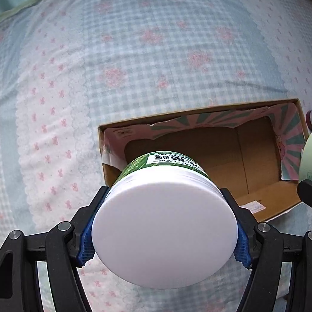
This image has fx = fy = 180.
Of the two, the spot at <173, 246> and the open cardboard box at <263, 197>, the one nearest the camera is the spot at <173, 246>.
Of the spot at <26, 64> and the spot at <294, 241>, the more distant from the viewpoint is the spot at <26, 64>.
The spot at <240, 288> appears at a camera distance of 30.3 cm.
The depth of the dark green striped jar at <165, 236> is 7.3 cm.
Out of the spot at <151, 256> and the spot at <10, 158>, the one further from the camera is the spot at <10, 158>.
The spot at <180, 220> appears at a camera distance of 7.2 cm.
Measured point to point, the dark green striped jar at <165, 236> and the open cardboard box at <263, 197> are 27.5 cm apart.
